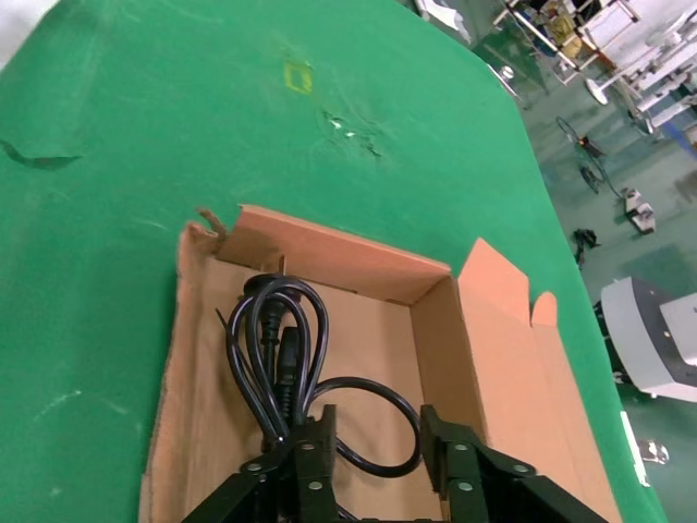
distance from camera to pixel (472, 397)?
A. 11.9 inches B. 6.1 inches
A
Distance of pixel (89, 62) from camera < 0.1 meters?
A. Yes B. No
B
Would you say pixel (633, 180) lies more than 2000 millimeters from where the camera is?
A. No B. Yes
B
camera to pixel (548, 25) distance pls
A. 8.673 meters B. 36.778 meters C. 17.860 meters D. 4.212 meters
D
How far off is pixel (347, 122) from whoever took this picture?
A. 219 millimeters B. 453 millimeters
B
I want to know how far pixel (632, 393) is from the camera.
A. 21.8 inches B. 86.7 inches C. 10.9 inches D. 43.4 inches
B
